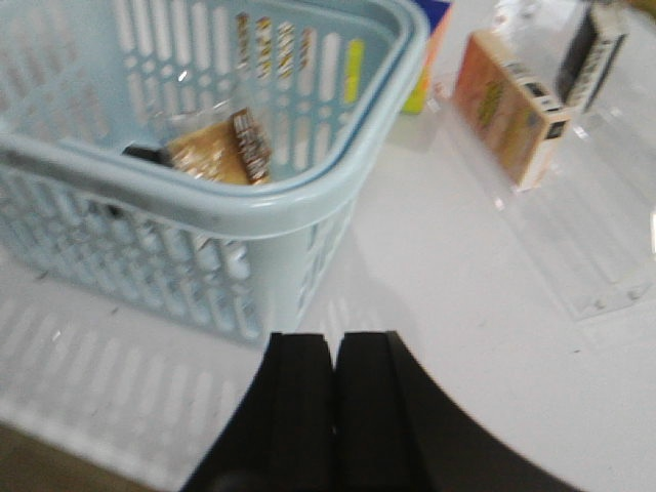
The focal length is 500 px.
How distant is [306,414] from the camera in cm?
8.4

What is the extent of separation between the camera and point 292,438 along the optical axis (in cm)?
7.8

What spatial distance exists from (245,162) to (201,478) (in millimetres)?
371

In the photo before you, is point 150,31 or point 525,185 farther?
point 525,185

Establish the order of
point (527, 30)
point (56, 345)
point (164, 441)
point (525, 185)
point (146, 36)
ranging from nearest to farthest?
point (164, 441) < point (56, 345) < point (146, 36) < point (525, 185) < point (527, 30)

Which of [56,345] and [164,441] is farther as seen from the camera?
[56,345]

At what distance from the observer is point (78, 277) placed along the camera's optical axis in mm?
393

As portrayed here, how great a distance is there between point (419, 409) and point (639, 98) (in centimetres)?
65.3

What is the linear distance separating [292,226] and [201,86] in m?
0.268

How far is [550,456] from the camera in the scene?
1.091ft

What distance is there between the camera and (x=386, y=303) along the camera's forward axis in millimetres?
409

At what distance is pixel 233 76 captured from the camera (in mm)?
428

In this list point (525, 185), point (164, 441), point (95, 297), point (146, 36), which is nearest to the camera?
point (164, 441)

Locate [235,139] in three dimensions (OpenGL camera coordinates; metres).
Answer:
(-0.074, 0.078, -0.418)

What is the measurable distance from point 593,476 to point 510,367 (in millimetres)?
83

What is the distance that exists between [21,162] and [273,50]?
216 mm

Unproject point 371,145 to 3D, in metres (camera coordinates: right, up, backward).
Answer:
(0.024, 0.045, -0.255)

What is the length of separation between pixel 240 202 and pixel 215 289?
0.123 metres

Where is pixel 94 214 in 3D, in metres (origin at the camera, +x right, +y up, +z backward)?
(-0.139, 0.012, -0.308)

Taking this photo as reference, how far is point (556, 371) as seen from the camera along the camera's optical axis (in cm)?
37.3

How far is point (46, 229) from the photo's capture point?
1.133 ft

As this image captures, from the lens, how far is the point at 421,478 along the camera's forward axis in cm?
6.9

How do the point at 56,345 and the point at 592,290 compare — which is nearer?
the point at 56,345
